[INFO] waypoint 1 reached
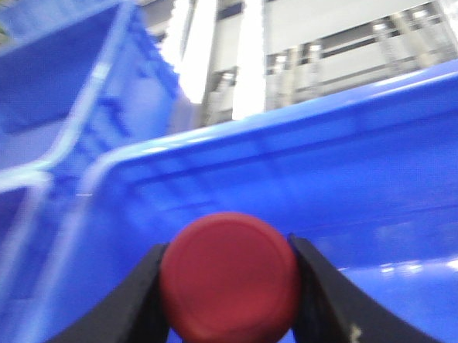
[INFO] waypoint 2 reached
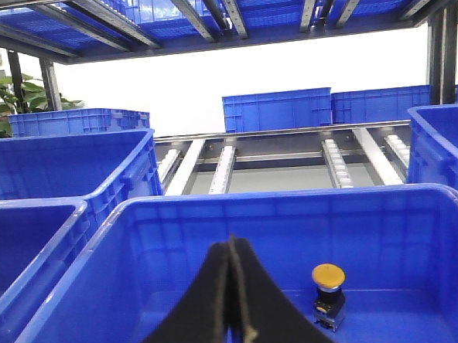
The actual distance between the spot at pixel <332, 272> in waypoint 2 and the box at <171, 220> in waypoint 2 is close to 0.223 meters.
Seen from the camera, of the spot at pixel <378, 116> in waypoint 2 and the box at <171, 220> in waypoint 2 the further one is the spot at pixel <378, 116> in waypoint 2.
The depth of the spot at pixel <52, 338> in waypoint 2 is 0.344 meters.
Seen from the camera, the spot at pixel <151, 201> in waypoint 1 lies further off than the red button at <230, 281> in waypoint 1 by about 0.258 meters.
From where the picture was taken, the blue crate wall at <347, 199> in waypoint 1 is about 0.336 meters away.
